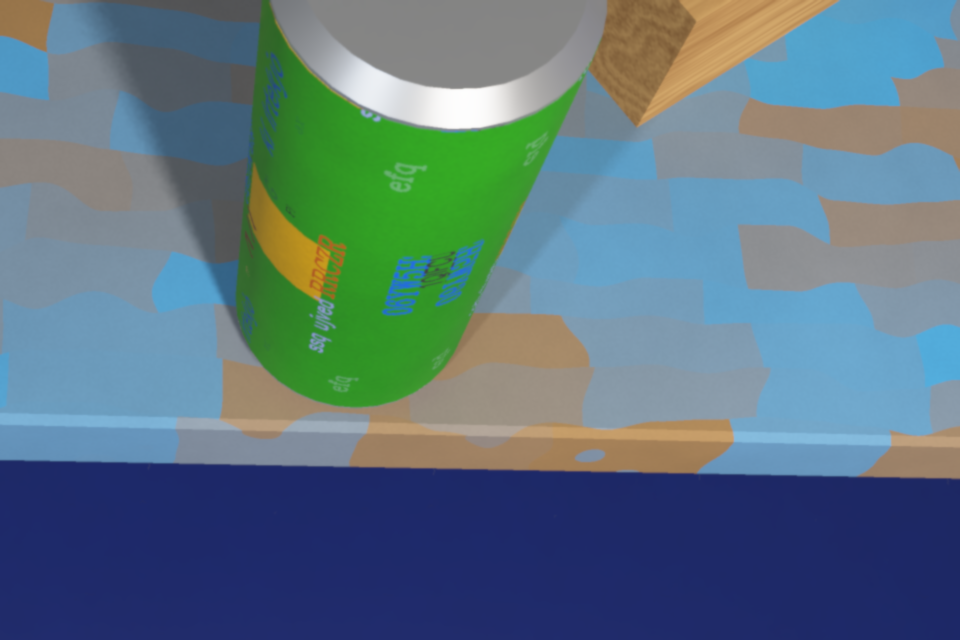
Operator: quick check: the point at (82, 609) or the can seen at (392, 177) closer to cam?
Robot: The can seen at (392, 177)
Operator: Camera distance of the point at (345, 40)? Round it.
Robot: 8 inches
Operator: how far the can seen at (392, 177) from the point at (5, 608)
Round it.
Robot: 37 inches
Operator: Find the depth of the point at (283, 593). Round it.
Robot: 44 inches
Operator: Which is closest to the camera between the point at (5, 608) and the point at (392, 167)?
Robot: The point at (392, 167)
Operator: I want to know how far the point at (311, 470) is from the camera. Round it.
Robot: 46 inches
